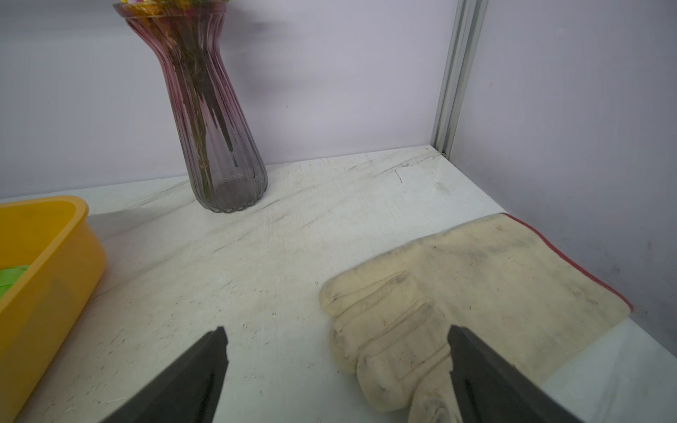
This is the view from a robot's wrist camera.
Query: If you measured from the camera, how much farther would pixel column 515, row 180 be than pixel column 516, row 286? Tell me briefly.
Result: About 13 cm further away.
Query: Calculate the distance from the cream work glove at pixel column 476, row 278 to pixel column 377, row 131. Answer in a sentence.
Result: My estimate is 32 cm.
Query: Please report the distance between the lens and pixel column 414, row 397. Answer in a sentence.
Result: Its depth is about 15 cm.
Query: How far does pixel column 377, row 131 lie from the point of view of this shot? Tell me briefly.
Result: 48 cm.
